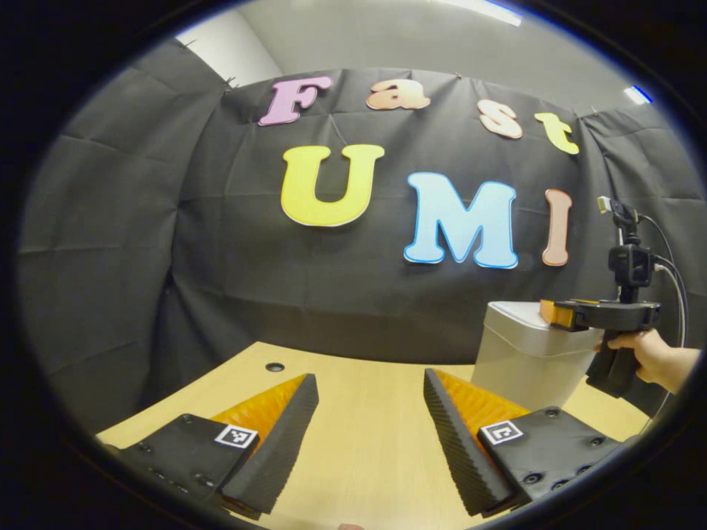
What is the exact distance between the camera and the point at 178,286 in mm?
794

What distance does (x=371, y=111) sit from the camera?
69.9cm

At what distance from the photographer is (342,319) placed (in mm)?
695

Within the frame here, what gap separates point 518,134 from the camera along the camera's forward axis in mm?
613

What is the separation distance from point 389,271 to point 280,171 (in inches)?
21.01

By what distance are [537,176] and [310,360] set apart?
108.0 cm

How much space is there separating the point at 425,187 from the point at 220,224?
0.722 meters

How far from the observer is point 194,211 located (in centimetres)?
78.5

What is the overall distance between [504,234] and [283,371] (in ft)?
2.699

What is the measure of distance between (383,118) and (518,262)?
0.733 metres

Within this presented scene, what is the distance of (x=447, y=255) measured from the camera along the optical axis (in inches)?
25.61

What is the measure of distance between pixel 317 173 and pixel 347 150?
130mm

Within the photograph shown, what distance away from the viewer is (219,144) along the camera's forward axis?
0.784m

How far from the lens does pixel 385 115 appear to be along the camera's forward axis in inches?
27.22

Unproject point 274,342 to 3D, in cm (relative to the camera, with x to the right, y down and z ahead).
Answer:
(-27.3, 29.7, 72.9)

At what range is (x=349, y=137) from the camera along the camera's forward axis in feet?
2.331

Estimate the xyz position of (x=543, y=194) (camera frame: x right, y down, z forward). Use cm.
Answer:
(66.6, -29.4, 59.9)

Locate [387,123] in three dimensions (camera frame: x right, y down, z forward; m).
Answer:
(0.110, -0.575, 0.691)
